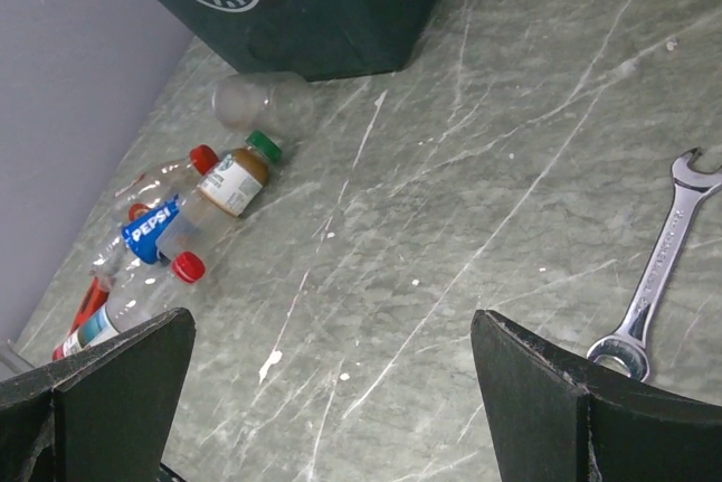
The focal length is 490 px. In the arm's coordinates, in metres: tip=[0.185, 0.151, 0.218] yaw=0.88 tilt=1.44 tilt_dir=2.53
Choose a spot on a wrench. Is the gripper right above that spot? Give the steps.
Wrench: at (616, 350)
Spot straight below the gripper: (522, 438)
Offset right in the image ≈ 0.066 m
Offset up in the image ≈ 0.043 m
Image right, in the arm's axes = (cos(yaw), sin(yaw)) = (cos(0.88), sin(0.88)) = (0.637, 0.771)
Image up, in the arm's axes = (-sin(yaw), cos(yaw)) = (-0.771, 0.637)
Move = offset right × image right + offset up × image up = 0.066 × (0.637, 0.771) + 0.043 × (-0.771, 0.637) = (0.009, 0.078) m
New position = tip + move = (0.185, 0.151) + (0.009, 0.078) = (0.194, 0.229) m
Length of the move = √(0.009² + 0.078²) = 0.079 m
Lined up (within 0.02 m)? 0.079 ≥ 0.02, so no
